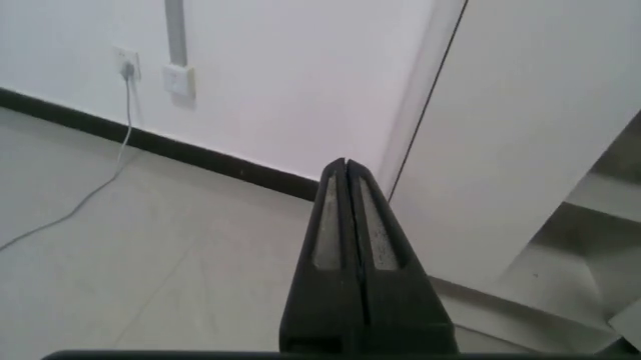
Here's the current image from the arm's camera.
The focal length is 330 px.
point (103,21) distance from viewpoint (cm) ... 68.3
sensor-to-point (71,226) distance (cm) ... 65.5
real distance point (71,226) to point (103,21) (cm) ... 43.5
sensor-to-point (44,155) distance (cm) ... 78.3
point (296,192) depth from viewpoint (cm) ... 79.2
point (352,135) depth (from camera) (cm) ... 69.1
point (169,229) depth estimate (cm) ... 68.0
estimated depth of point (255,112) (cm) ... 71.3
